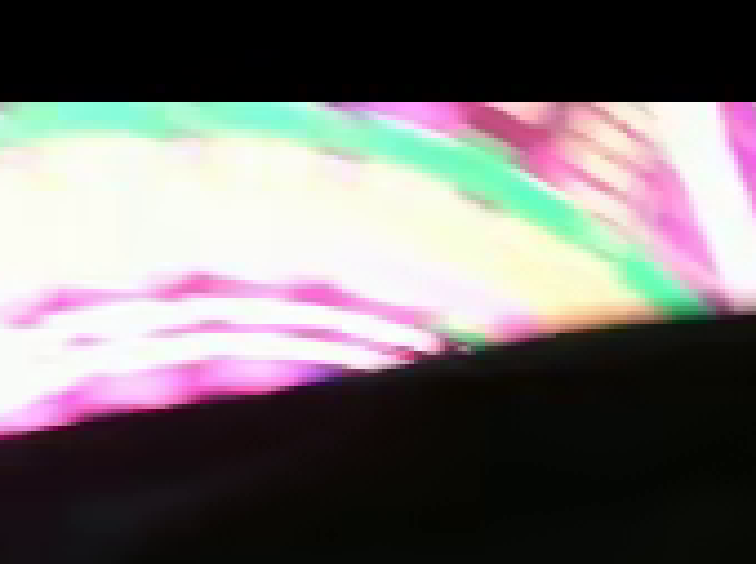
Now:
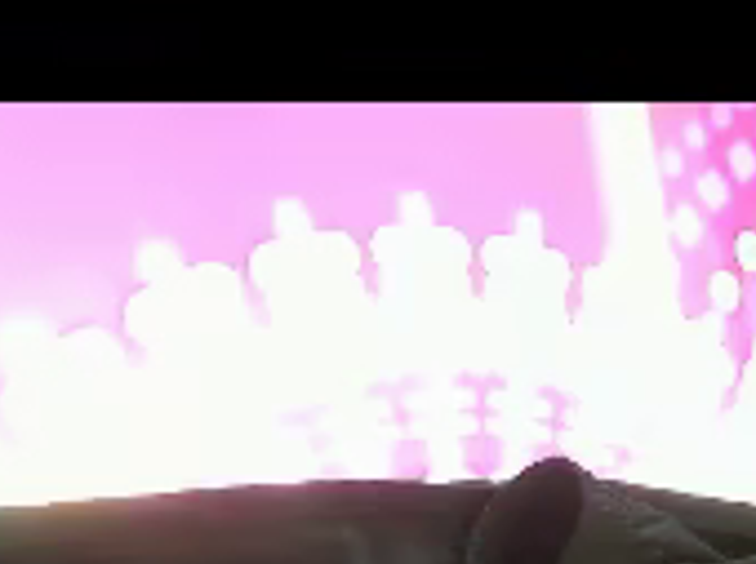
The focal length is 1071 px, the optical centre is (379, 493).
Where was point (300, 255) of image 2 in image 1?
out of view
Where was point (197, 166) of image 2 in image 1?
out of view
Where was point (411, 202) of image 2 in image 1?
out of view
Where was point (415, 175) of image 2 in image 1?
out of view
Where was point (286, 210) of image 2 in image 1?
out of view
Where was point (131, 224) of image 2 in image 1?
out of view
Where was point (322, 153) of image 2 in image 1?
out of view
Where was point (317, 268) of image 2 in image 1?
out of view
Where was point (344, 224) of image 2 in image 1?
out of view
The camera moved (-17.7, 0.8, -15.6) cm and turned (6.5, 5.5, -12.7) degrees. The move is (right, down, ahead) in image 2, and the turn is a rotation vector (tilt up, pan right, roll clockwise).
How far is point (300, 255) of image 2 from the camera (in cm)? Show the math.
In image 1: out of view, so can't triangulate
Estimated depth ≈ 45.9 cm
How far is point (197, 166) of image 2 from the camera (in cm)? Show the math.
In image 1: out of view, so can't triangulate
Estimated depth ≈ 44.1 cm
